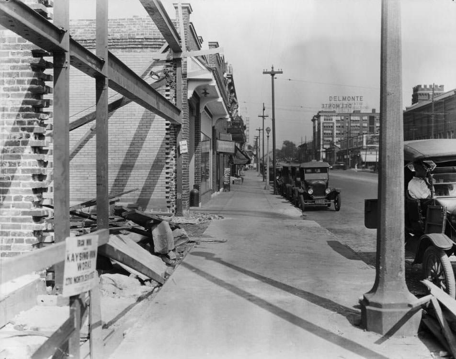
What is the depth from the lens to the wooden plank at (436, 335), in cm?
431.2
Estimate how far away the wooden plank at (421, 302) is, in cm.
436.7
